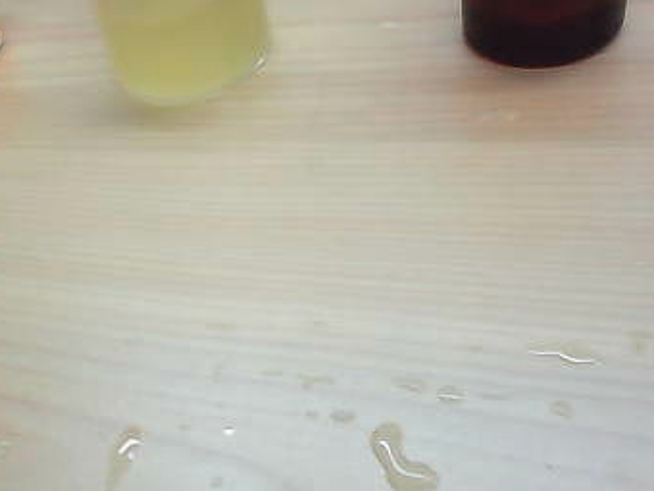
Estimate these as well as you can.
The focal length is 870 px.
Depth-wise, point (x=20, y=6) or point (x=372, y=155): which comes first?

Point (x=372, y=155).

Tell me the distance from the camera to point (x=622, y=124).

Roughly 10 inches.

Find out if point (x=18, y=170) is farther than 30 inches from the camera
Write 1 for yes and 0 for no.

0

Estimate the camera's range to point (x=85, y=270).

Roughly 10 inches.

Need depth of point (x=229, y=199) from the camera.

Roughly 10 inches.

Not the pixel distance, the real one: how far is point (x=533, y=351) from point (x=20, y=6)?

Roughly 11 inches.

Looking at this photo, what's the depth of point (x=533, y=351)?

Roughly 8 inches.

